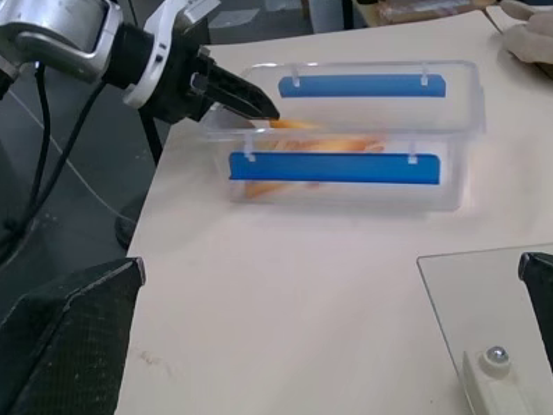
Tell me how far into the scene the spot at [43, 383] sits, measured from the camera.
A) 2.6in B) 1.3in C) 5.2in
A)
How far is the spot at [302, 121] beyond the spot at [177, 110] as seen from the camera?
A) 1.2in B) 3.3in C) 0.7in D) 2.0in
B)
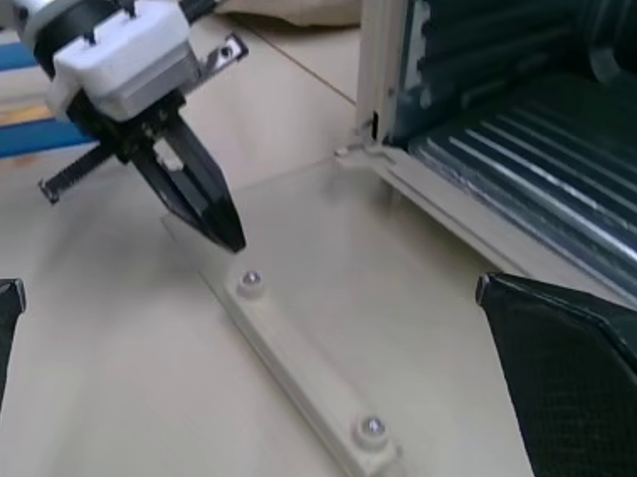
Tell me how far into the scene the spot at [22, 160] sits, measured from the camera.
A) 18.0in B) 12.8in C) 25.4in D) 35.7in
A)
